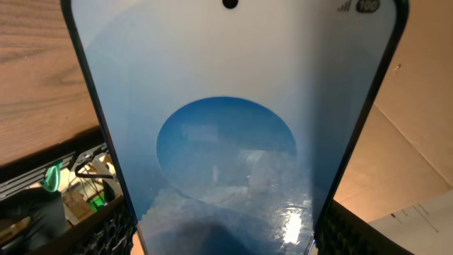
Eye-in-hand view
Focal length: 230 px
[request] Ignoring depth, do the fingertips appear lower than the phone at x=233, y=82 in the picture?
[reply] yes
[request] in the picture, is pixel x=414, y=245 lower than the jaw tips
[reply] yes
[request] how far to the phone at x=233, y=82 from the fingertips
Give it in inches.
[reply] 2.2 in
